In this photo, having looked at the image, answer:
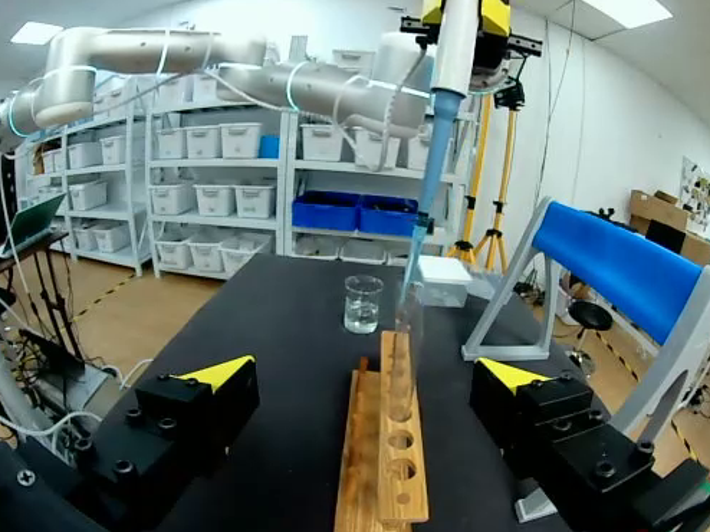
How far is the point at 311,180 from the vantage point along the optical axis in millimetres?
2392

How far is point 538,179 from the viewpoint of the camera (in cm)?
220.3

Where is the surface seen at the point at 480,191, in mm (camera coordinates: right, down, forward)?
(1018, -598, 2262)

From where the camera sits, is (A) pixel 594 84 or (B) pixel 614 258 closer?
(B) pixel 614 258

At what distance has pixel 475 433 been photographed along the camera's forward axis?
1.010 ft

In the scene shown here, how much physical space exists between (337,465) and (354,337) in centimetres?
24.7

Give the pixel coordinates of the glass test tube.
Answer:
[403, 335]

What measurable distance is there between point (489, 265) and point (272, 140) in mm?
1744

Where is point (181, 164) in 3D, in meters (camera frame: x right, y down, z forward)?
(-1.259, -0.717, 1.848)

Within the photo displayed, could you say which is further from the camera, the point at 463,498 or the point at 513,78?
the point at 513,78

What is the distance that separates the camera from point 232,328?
0.48 meters

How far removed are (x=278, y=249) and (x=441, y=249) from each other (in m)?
1.26

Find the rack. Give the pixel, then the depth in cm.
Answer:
(381, 457), 20.2 cm

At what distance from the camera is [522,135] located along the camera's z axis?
209.4 centimetres

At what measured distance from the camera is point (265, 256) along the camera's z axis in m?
0.80

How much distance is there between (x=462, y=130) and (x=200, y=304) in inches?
88.70

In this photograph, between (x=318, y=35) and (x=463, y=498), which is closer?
(x=463, y=498)

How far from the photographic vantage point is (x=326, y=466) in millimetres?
267

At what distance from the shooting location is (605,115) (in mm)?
1912
